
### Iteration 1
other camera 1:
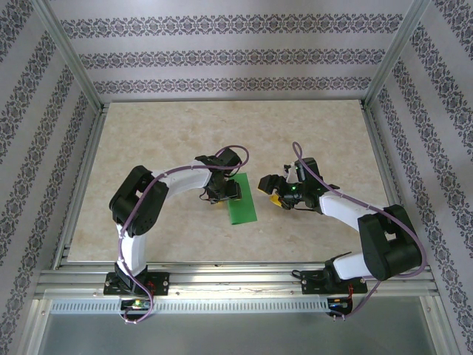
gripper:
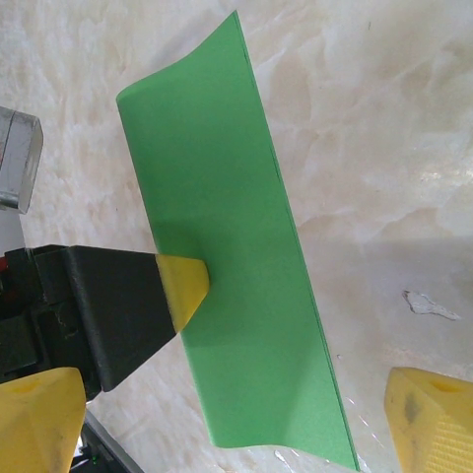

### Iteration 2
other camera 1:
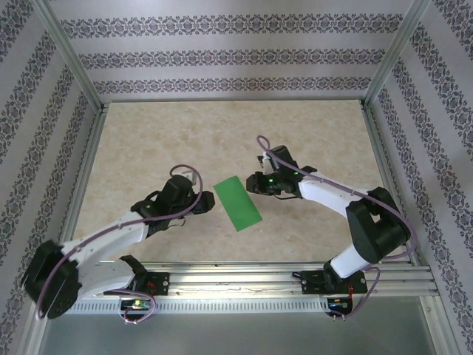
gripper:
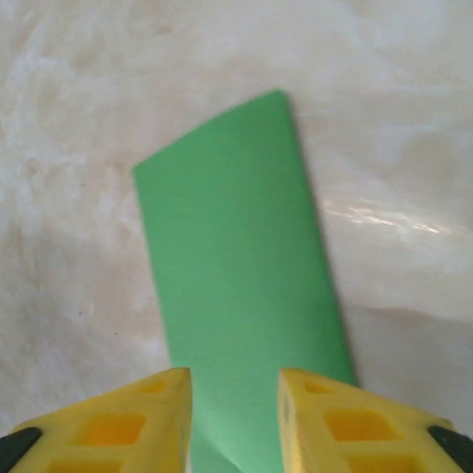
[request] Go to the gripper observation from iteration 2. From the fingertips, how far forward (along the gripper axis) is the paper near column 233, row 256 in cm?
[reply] approximately 9.0 centimetres
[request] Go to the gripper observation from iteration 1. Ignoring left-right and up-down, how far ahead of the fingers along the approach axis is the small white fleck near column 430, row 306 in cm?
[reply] approximately 3.0 centimetres
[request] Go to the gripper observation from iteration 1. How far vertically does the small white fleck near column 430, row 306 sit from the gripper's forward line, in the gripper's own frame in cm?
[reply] up by 0.2 centimetres
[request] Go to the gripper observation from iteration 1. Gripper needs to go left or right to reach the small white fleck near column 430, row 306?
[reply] right
